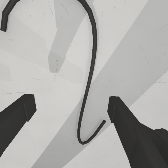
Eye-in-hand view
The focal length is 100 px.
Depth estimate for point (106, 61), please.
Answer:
129 millimeters
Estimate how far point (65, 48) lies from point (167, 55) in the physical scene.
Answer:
133 millimeters
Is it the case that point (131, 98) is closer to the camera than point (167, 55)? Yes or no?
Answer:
no
